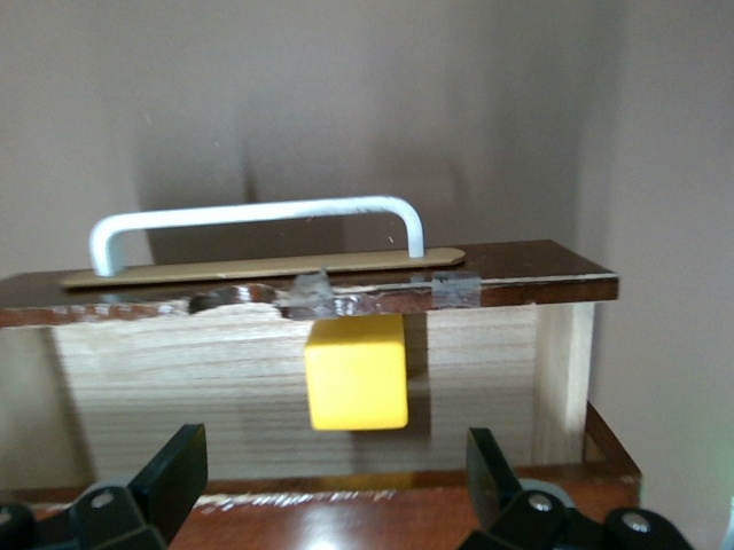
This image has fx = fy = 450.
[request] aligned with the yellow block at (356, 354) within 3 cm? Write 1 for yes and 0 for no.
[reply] 1
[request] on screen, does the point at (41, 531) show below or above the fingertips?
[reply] The point at (41, 531) appears below the fingertips in the camera image.
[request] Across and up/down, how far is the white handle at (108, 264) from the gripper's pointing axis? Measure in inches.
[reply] Move the gripper 4.8 in left and 2.3 in up.
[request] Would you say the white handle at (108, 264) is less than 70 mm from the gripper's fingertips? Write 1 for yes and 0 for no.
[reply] 0
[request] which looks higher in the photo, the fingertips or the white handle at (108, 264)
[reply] The white handle at (108, 264) is higher in the photo.
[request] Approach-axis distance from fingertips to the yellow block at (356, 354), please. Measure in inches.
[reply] Around 2.5 in forward.
